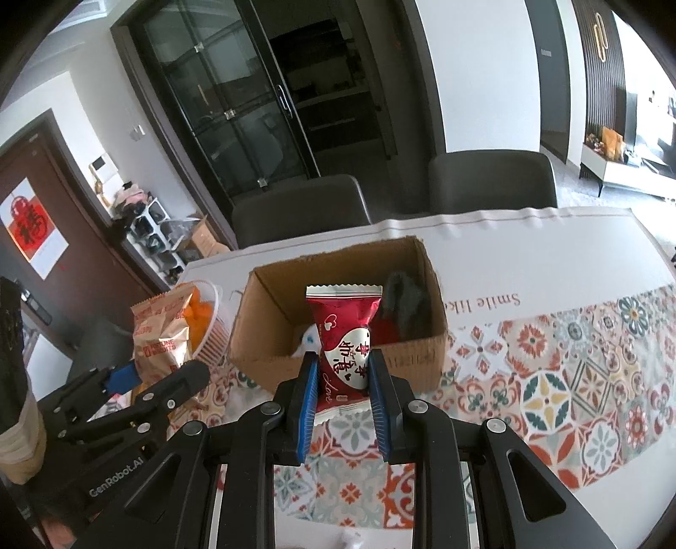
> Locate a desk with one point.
(528, 237)
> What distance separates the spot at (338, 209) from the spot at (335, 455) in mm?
They're about 510 mm apart.
